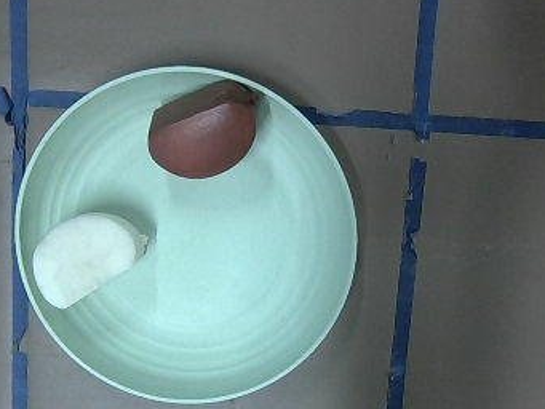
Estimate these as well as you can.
<question>Please tell me the depth of the white bun near (x=87, y=259) as seen from the camera. (in cm) A rough figure will do.</question>
<answer>41</answer>
<question>Taking depth into account, what's the distance between the white bun near (x=87, y=259) and the surface at (x=171, y=112), in cm? A rough figure will do.</question>
<answer>9</answer>
<question>What's the depth of the surface at (x=122, y=131) in this frame, in cm? A rough figure will do.</question>
<answer>44</answer>
<question>What's the camera's distance to the surface at (x=298, y=334), in cm? A rough figure will do.</question>
<answer>44</answer>
